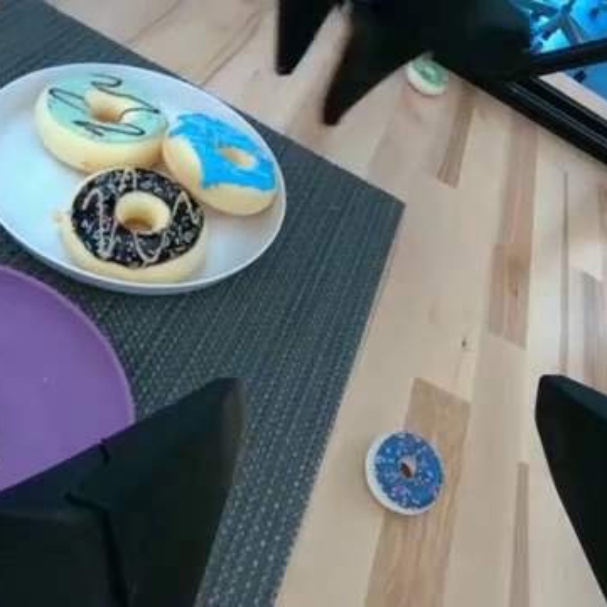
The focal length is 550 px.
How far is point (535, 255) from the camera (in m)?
0.534
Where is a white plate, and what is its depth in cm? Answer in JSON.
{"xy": [24, 182], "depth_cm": 33.0}
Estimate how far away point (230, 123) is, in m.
0.419
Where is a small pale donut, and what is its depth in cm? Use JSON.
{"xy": [218, 162], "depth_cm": 35.1}
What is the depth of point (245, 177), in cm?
36.0
